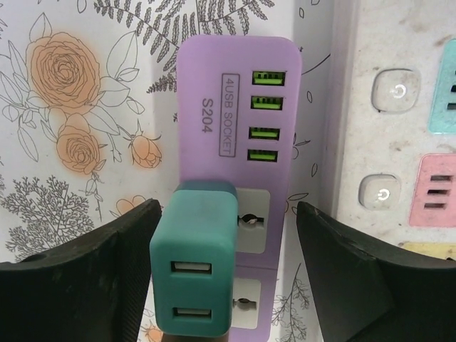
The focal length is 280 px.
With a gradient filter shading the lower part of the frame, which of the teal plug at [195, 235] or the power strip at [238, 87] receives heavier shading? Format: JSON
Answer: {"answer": "the teal plug"}
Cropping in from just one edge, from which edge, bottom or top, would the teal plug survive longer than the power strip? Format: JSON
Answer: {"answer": "top"}
